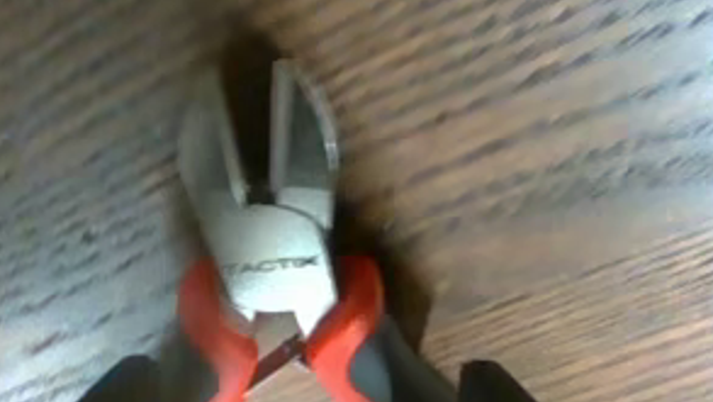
- Please verify whether the lens is less than 0.05 m from the spot at <504, 322>.
- no
- Give me the depth of the spot at <636, 101>. (in meters) Tell me briefly.
- About 0.086 m.
- For this photo, is the spot at <293, 342> or the spot at <156, 6> closer to the camera? Answer in a sentence.
- That would be the spot at <156, 6>.
- Let me know the depth of the spot at <500, 261>. (in meters) Answer in a sentence.
- The camera is 0.100 m from the spot at <500, 261>.
